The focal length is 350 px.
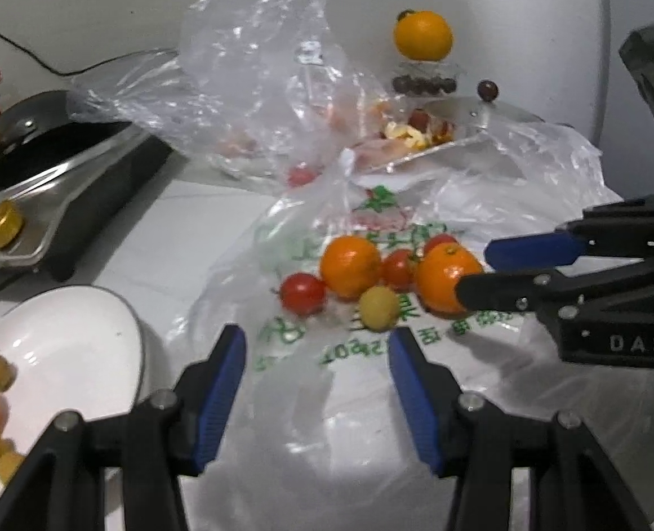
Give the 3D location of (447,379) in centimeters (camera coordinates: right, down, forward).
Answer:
(3.4, 3.2, 9.0)

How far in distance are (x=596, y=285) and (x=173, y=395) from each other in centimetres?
13.7

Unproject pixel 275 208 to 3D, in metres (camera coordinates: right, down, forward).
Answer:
(-0.039, -0.043, 0.256)

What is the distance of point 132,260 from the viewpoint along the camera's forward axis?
0.926ft

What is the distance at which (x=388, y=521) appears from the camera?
11.6cm

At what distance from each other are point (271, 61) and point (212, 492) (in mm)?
362

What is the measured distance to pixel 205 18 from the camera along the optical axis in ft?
0.79

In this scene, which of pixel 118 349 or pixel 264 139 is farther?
pixel 264 139

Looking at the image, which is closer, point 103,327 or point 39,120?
point 103,327

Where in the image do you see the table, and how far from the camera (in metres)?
(181, 228), 0.323 metres

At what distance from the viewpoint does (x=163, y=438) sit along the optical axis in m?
0.06

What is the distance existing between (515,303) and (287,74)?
31.3 cm

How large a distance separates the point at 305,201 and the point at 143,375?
0.17 metres

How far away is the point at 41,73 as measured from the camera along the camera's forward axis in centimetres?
45.5

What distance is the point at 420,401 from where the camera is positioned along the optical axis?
0.281 ft

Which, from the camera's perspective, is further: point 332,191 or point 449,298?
point 332,191

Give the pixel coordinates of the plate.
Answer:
(90,335)

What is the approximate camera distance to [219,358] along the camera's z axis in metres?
0.10

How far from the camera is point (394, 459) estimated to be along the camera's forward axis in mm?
141
